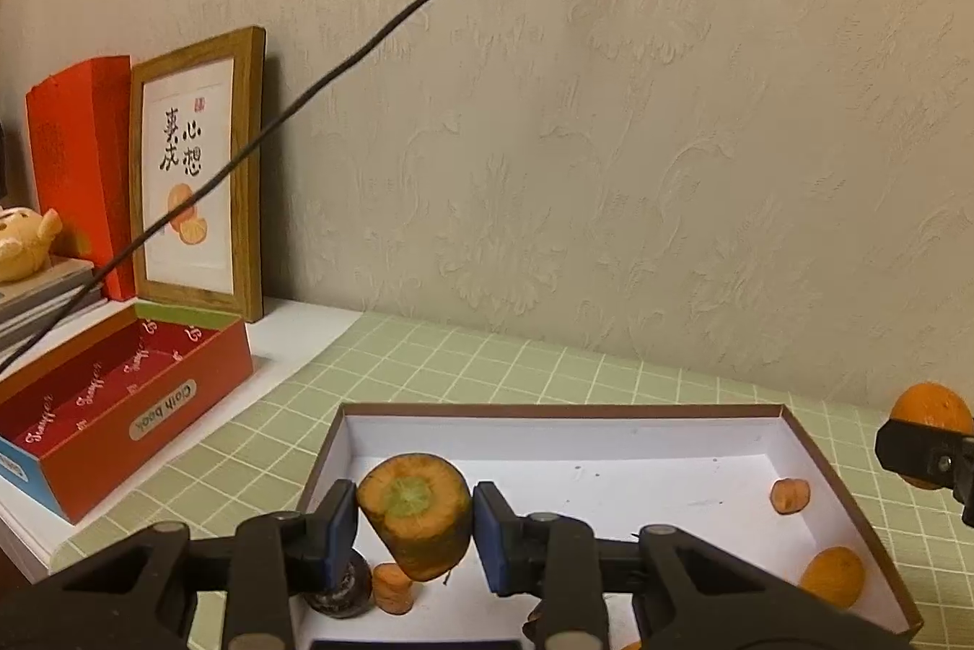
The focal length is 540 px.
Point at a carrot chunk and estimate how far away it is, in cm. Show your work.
Location: (416, 516)
Opposite edges: (381, 540), (466, 482)
Size in pixels = sqrt((466 - 381)^2 + (540 - 482)^2) = 103 px
Physical size ≈ 2.8 cm
Distance from the camera = focal length * physical size / size in pixels = 540 * 2.8 / 103 = 14.7 cm
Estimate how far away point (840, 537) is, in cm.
24.3
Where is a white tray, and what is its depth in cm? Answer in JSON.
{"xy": [560, 429], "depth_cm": 35.7}
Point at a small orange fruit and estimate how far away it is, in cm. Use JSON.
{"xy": [832, 575], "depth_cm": 21.2}
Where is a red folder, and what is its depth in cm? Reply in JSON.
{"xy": [77, 165], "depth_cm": 63.5}
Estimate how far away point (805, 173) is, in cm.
36.1
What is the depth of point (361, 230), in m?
0.594
